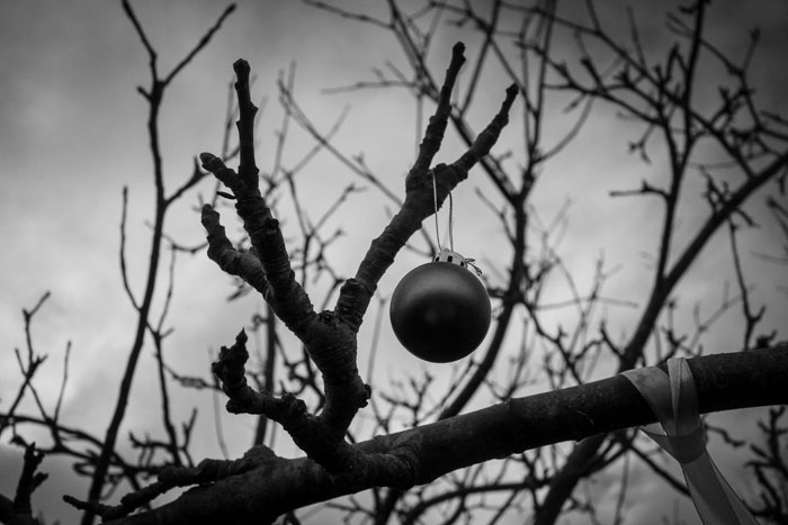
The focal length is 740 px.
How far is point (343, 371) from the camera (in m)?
0.353
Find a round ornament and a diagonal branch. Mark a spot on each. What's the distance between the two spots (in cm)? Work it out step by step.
Round ornament: at (440, 309), depth ≈ 42.1 cm
Diagonal branch: at (417, 206), depth ≈ 45.2 cm
Gap in the image plane ≈ 6.3 cm
Depth gap = 45.2 - 42.1 = 3.1 cm
Distance = √(gap in the image plane² + depth gap²) = √(6.3² + 3.1²) = 7.0 cm
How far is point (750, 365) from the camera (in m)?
0.388
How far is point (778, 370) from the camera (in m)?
0.384
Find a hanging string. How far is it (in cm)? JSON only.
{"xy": [436, 215], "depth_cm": 47.9}
